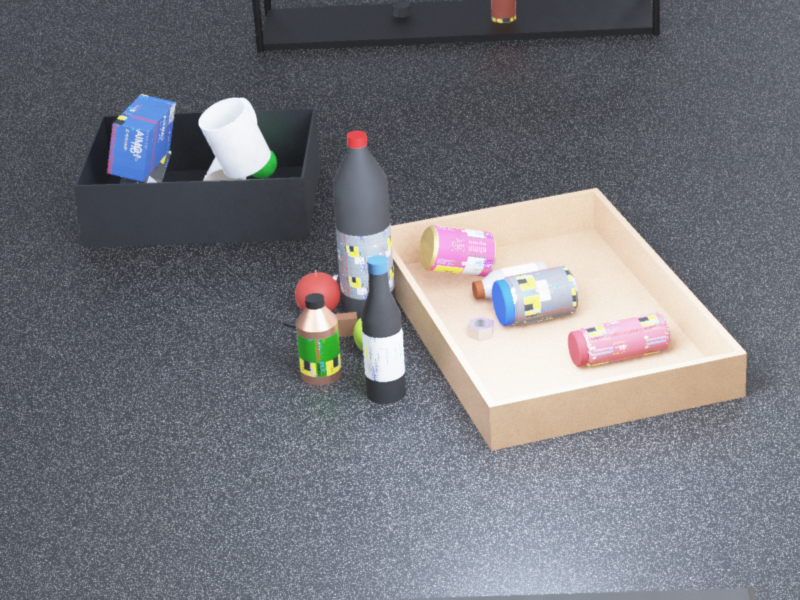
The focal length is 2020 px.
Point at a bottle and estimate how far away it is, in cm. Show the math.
Pixel: (360, 221)
Opposite edges: (336, 226), (390, 223)
Size in the image = sqrt((390 - 336)**2 + (226 - 223)**2) = 54 px
Real size ~ 8.6 cm
Distance from the camera = focal length * real size / size in the image = 2020 * 8.6 / 54 = 321.7 cm
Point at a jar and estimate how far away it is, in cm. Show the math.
Pixel: (535, 296)
Opposite edges: (493, 304), (576, 288)
Size in the image = sqrt((576 - 493)**2 + (304 - 288)**2) = 85 px
Real size ~ 13.5 cm
Distance from the camera = focal length * real size / size in the image = 2020 * 13.5 / 85 = 320.8 cm
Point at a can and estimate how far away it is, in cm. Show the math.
Pixel: (457, 251)
Opposite edges: (419, 246), (496, 255)
Size in the image = sqrt((496 - 419)**2 + (255 - 246)**2) = 78 px
Real size ~ 12.7 cm
Distance from the camera = focal length * real size / size in the image = 2020 * 12.7 / 78 = 328.9 cm
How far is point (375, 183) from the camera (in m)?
3.164
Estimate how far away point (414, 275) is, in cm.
339.1
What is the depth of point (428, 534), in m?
2.748
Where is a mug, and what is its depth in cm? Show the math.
Pixel: (235, 137)
Opposite edges: (218, 102), (253, 172)
Size in the image = sqrt((253 - 218)**2 + (172 - 102)**2) = 78 px
Real size ~ 14.1 cm
Distance from the camera = focal length * real size / size in the image = 2020 * 14.1 / 78 = 365.2 cm
